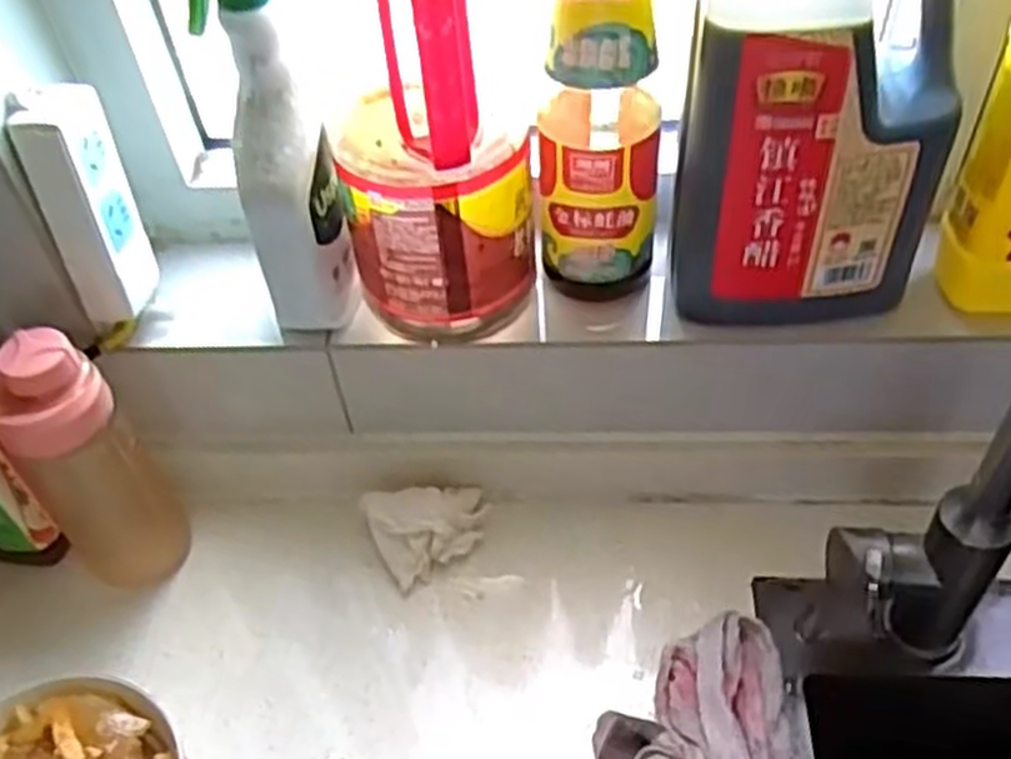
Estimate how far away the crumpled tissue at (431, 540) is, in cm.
65.7
